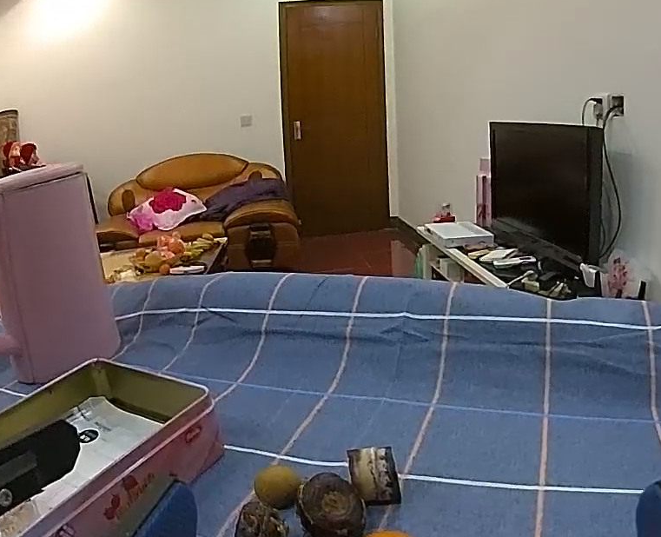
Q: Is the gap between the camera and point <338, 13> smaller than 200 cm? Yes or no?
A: No.
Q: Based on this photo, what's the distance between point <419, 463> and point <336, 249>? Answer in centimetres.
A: About 391.6 cm.
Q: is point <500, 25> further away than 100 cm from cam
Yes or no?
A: Yes.
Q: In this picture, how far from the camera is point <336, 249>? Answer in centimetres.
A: About 424.3 cm.
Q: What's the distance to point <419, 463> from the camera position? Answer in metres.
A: About 0.336 m.
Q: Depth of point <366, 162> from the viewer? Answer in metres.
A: About 4.632 m.
